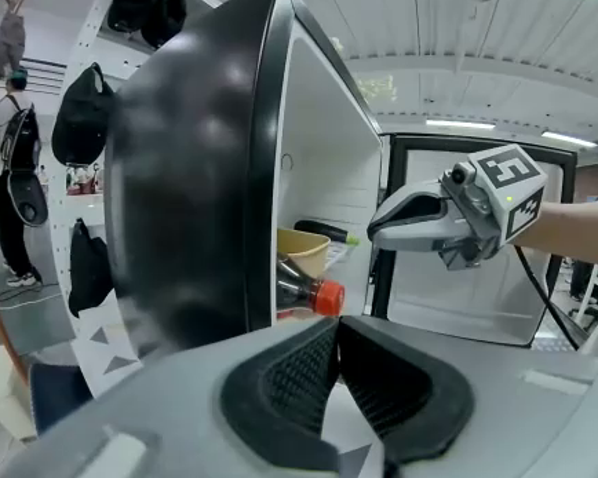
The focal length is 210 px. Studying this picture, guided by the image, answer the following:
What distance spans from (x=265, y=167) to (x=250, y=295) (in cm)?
7.6

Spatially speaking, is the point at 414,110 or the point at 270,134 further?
the point at 414,110

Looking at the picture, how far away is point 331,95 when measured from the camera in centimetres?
20.7

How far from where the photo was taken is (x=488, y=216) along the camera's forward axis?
0.159m

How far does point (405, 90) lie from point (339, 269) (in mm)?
3513

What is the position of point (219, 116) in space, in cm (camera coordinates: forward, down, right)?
(11.0, -7.0, -4.9)

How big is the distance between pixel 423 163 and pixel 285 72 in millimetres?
385

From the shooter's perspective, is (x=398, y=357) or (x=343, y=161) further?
(x=343, y=161)

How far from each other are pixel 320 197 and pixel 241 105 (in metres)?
0.412

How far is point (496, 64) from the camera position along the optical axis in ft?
4.133

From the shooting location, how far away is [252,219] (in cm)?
11.8

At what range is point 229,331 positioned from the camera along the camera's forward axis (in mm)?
139

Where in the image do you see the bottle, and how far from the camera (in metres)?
(312,296), 0.167 metres

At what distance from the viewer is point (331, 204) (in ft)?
1.614

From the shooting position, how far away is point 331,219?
49.8 cm

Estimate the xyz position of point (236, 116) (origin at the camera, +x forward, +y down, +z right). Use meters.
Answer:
(0.105, -0.067, -0.037)

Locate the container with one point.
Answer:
(302, 250)

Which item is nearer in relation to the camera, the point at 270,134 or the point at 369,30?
the point at 270,134

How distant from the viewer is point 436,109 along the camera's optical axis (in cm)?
284.3
